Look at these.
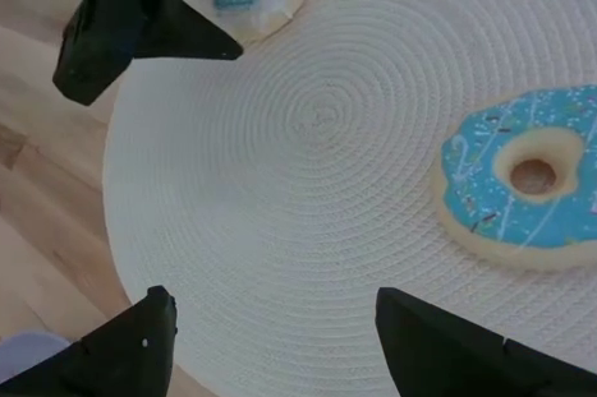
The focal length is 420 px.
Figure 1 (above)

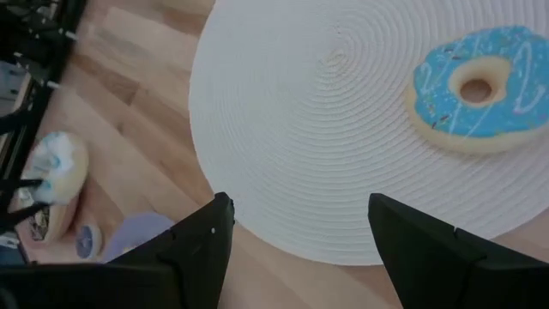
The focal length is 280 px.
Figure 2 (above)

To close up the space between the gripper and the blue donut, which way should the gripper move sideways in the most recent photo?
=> right
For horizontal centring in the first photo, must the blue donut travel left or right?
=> left
